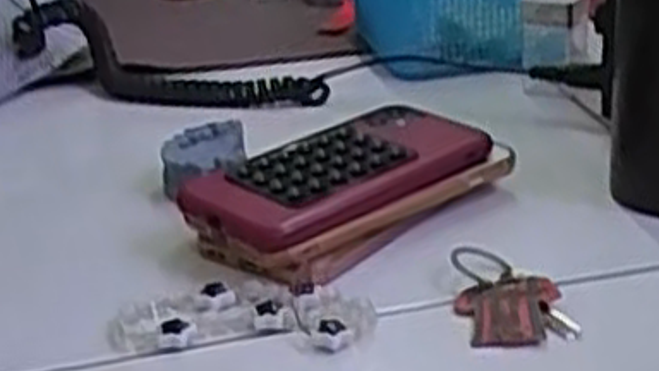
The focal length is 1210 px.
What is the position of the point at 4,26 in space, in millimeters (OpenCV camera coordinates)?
(-213, -104, 814)

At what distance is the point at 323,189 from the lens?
1.854 ft

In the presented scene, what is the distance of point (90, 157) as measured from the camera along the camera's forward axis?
758 millimetres

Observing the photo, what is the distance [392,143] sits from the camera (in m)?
0.592

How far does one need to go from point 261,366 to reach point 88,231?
225mm

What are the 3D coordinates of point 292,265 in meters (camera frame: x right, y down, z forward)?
(-0.016, 0.035, 0.529)

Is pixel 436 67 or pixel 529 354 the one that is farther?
pixel 436 67

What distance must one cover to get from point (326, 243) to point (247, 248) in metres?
0.035

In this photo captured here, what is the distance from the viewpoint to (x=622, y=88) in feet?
1.894

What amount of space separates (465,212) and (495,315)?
0.116 metres

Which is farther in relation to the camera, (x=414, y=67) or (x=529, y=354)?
(x=414, y=67)

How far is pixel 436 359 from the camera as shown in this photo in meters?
0.486

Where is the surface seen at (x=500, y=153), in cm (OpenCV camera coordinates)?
(8.6, -1.6, 60.7)

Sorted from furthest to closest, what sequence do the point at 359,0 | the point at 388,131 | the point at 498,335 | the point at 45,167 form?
the point at 359,0
the point at 45,167
the point at 388,131
the point at 498,335

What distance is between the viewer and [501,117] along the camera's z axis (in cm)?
74.4

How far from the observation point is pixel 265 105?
75.6 centimetres

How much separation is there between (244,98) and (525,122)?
18.0 cm

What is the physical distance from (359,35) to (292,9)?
7.2 cm

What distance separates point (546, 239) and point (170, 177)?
0.652 feet

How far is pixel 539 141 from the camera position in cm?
73.2

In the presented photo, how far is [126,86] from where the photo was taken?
805 millimetres

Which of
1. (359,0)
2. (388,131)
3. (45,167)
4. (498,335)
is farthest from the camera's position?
(359,0)
